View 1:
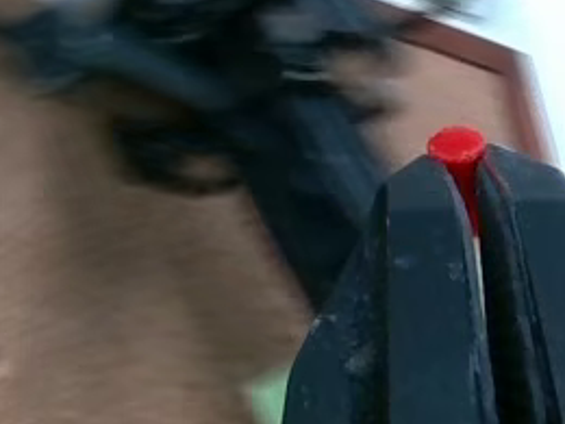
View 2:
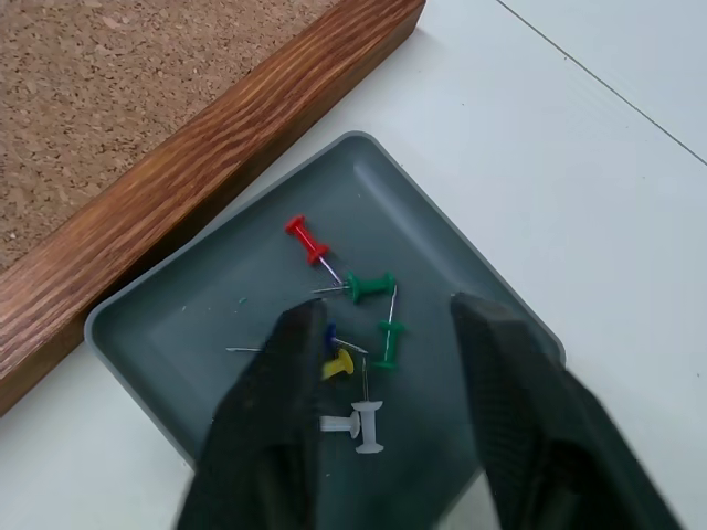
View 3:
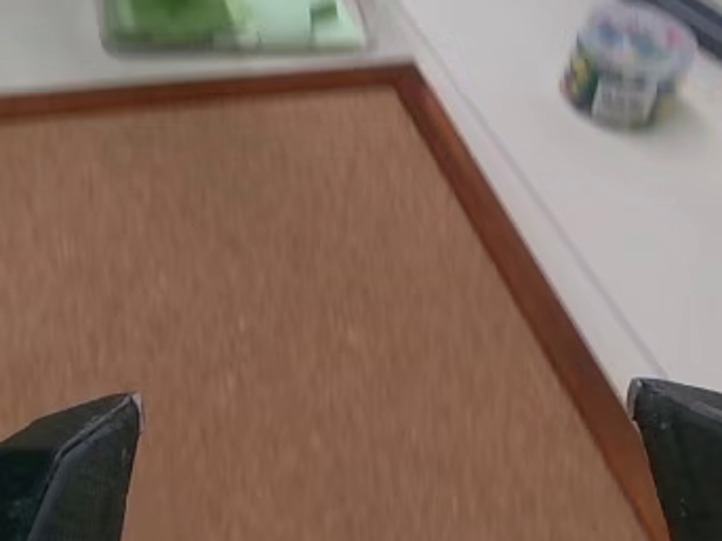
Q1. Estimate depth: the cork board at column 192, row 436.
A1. roughly 10.4 in

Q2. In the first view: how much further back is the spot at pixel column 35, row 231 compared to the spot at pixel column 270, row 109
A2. roughly 2.0 in

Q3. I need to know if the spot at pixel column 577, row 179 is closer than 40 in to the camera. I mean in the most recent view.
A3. yes

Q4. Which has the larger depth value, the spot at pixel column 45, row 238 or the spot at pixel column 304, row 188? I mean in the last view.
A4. the spot at pixel column 304, row 188

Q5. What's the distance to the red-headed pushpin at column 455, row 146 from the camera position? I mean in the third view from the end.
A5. roughly 3.9 in

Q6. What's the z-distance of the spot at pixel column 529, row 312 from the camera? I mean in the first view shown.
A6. roughly 2.8 in

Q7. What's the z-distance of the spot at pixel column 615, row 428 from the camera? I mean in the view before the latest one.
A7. roughly 2.5 in

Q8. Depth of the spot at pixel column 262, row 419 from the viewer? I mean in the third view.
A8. roughly 10.8 in

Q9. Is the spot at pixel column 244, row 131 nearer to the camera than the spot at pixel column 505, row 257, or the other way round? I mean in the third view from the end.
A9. the spot at pixel column 505, row 257

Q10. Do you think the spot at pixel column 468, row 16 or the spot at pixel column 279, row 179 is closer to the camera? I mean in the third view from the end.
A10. the spot at pixel column 279, row 179

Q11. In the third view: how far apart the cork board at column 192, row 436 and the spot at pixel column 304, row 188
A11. roughly 5.2 in

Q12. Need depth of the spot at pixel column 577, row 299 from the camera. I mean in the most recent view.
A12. roughly 14.1 in

